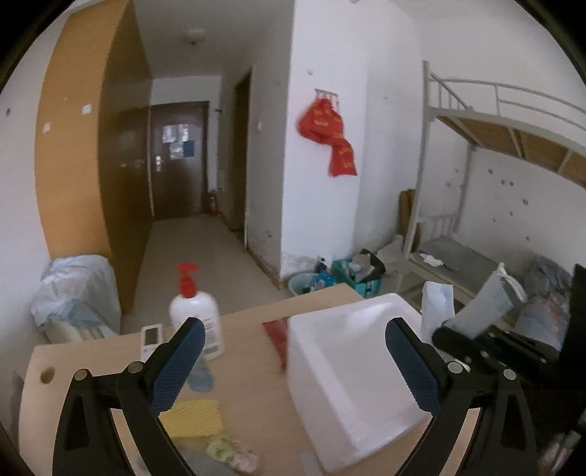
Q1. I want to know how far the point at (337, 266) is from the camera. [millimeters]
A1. around 1945 mm

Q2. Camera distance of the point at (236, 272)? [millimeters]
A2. around 2082 mm

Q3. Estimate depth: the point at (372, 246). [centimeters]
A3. around 219.1 cm

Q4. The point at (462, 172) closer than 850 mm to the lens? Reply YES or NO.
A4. NO

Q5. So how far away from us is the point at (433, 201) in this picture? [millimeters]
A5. around 1971 mm

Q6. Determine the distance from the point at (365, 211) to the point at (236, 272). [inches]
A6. around 52.2 in

